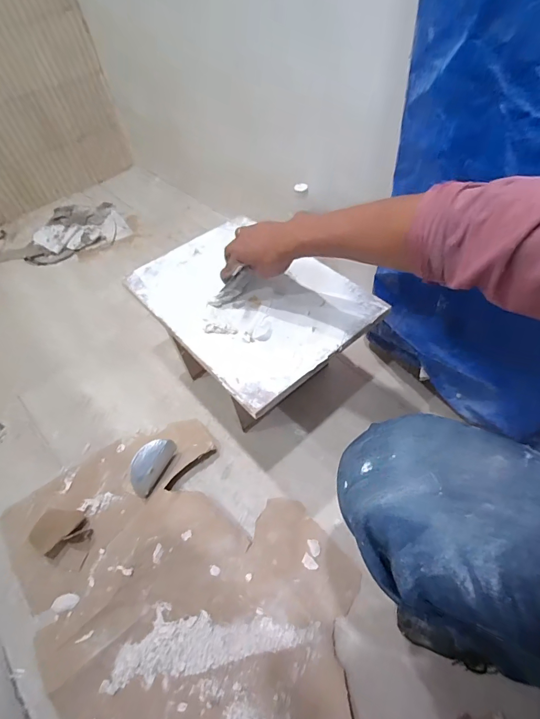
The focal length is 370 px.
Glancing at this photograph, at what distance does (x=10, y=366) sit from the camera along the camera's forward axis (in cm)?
96.7

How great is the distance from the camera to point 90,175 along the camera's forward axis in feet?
5.03

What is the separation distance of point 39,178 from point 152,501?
4.356ft

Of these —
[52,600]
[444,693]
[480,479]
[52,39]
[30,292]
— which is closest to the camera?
[480,479]

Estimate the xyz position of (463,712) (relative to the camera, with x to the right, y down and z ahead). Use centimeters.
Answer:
(27.3, 50.0, 47.2)

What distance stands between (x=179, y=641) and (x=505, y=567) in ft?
1.73

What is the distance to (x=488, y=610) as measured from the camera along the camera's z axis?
253 mm

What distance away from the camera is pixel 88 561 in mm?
646

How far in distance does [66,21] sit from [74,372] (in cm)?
114.2

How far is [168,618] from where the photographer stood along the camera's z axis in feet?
1.90

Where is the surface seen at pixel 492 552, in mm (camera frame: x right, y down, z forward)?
(161, 141, 248)

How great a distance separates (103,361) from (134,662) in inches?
25.16

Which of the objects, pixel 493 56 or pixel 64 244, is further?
pixel 64 244

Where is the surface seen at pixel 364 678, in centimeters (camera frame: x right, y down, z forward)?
(14.0, 47.5, 51.0)

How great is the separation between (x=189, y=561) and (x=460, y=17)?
0.79m

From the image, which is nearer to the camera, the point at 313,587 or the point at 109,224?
the point at 313,587

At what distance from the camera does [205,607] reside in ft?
1.92

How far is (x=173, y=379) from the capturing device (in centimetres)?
88.9

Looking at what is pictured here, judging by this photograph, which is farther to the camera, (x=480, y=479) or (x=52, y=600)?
(x=52, y=600)

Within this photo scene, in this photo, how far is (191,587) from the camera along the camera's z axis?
600 mm

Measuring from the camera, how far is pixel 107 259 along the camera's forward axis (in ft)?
3.97

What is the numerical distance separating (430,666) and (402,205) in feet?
2.12

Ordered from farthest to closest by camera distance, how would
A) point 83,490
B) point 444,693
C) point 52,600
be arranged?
point 83,490 → point 52,600 → point 444,693
